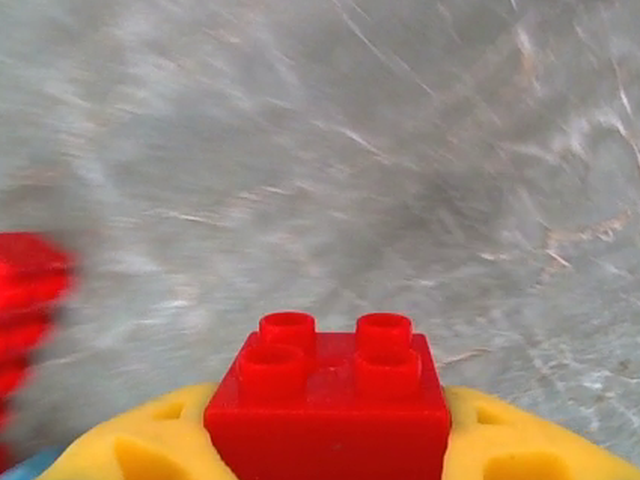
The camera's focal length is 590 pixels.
The z-distance from the camera to the surface at column 77, row 97 is 18.8 centimeters.
The depth at the surface at column 246, row 158 is 17.7 centimeters.
distance from the surface at column 190, row 235 to the little red four-stud lego seen at column 329, row 423 is roughly 12.0 centimeters
From the camera's viewpoint, the farther of the little red four-stud lego seen at column 329, row 423 and the surface at column 630, row 112 is the surface at column 630, row 112.
